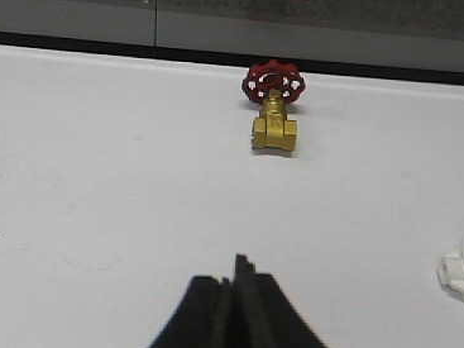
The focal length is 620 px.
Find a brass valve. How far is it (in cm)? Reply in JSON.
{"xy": [272, 84], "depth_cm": 51.2}
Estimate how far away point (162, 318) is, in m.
0.372
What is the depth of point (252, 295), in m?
0.112
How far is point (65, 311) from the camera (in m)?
0.368
